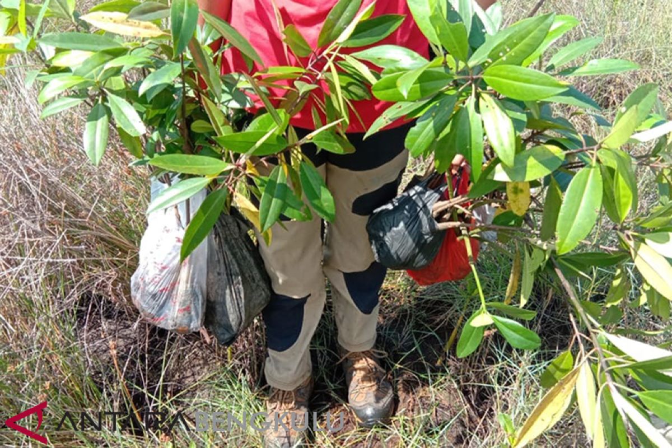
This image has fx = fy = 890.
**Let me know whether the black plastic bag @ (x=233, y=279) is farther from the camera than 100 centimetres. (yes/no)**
Yes

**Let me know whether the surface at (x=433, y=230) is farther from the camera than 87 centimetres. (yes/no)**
Yes

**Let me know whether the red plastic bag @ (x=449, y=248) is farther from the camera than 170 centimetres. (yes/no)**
Yes

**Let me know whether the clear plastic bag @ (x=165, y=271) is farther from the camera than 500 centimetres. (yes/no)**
No

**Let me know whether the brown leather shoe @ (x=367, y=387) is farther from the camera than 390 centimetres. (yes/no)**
No

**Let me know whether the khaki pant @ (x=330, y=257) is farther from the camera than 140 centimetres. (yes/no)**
Yes

